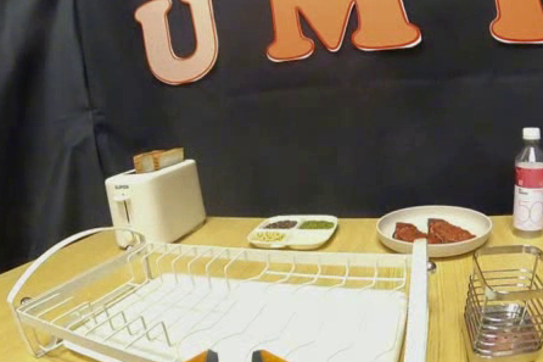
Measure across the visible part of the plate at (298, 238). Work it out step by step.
Real size ≈ 15.3 cm
Edge pixels: (251, 232), (334, 232)
Size in the image = 334 - 251 = 83 px
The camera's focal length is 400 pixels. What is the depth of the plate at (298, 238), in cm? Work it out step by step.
Depth = focal length × real size / size in the image = 400 × 15.3 / 83 = 73.7 cm
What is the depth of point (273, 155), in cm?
93.0
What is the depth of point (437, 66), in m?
0.686
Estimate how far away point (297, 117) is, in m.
0.873
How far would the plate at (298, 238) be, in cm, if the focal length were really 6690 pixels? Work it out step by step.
Depth = focal length × real size / size in the image = 6690 × 15.3 / 83 = 1233.2 cm
